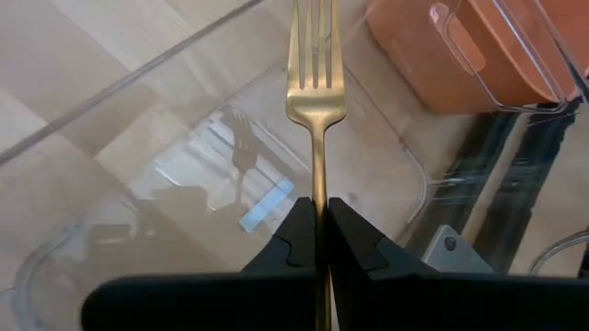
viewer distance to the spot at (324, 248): 9.0 centimetres
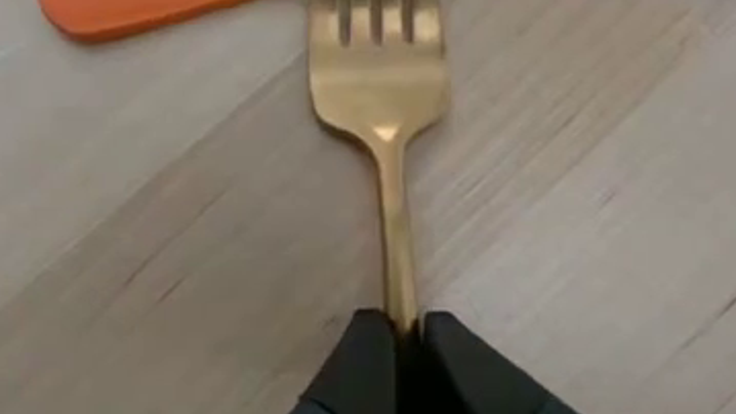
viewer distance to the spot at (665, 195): 11.5 centimetres
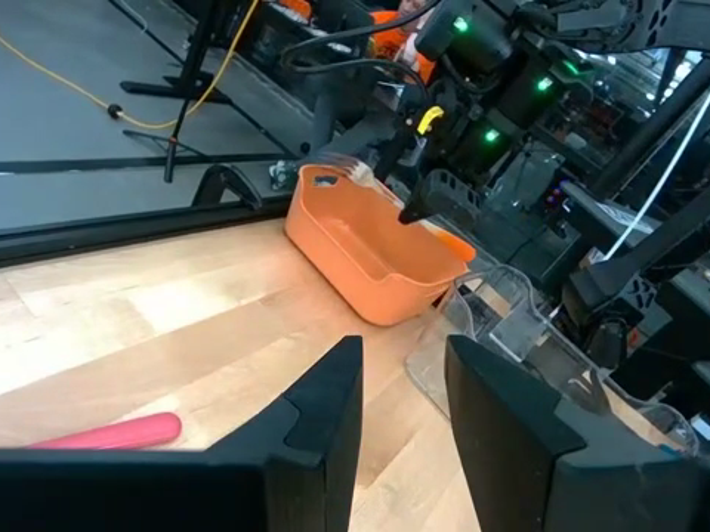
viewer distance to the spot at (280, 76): 361.5 centimetres
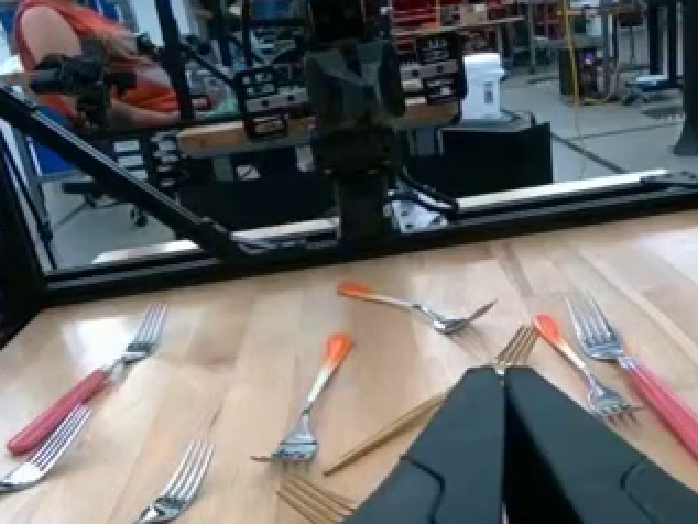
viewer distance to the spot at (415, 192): 83.8 centimetres
